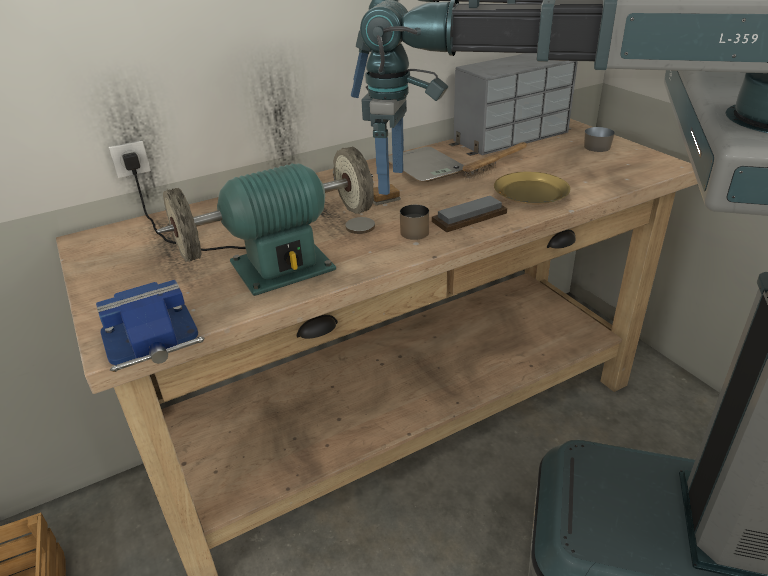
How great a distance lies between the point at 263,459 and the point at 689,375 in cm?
162.4

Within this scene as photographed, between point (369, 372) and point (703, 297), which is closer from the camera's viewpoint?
point (369, 372)

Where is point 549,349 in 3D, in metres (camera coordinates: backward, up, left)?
(-2.089, -0.212, -0.572)

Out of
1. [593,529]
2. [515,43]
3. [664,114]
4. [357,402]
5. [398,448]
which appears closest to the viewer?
[515,43]

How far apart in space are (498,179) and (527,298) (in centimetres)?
75.9

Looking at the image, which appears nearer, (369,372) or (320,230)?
(320,230)

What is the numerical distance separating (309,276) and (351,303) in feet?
0.365

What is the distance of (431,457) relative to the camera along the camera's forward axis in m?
2.030

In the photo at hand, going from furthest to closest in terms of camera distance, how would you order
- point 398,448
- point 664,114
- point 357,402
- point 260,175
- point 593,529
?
point 664,114 > point 357,402 > point 398,448 > point 593,529 > point 260,175

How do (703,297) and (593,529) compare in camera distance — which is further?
(703,297)

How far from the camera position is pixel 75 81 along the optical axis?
4.669 feet

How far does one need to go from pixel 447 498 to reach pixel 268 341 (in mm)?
890

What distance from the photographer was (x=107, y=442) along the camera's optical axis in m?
1.947

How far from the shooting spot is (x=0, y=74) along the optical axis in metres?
1.346

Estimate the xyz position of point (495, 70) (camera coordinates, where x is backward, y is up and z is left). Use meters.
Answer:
(-1.835, 0.660, -0.338)

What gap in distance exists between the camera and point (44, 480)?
1.899 m

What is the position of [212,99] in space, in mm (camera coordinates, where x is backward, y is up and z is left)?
(-1597, 498, 453)

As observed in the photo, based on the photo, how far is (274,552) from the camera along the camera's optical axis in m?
1.763

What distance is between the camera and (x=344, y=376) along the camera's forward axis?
2.016 m

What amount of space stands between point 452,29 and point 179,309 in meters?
0.764

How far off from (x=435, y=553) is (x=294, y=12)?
1.546 metres

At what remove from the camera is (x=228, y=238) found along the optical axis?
152.2cm

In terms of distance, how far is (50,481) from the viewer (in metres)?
1.911
